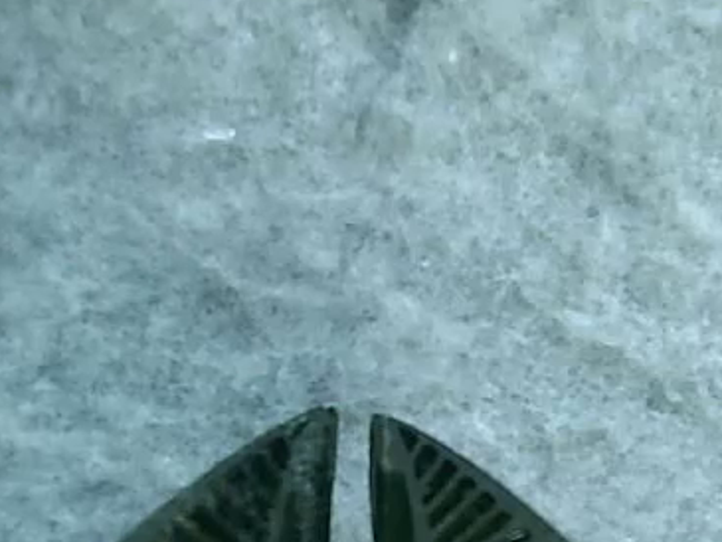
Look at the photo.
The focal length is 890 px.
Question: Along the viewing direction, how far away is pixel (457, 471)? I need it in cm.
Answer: 10.8 cm.

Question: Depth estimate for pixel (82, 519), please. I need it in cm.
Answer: 12.9 cm.

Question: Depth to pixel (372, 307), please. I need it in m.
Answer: 0.134 m.

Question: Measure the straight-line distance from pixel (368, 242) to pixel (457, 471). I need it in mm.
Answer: 41 mm.

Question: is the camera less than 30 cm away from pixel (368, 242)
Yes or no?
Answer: Yes.

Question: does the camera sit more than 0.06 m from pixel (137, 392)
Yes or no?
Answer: Yes.

